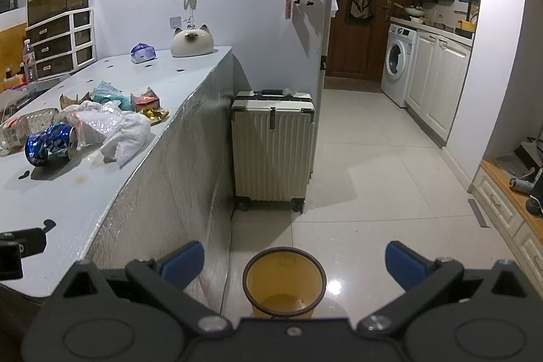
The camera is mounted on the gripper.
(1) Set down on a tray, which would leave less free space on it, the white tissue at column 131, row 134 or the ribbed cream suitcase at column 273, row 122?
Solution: the ribbed cream suitcase
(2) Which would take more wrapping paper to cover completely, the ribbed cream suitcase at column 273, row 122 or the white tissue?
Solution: the ribbed cream suitcase
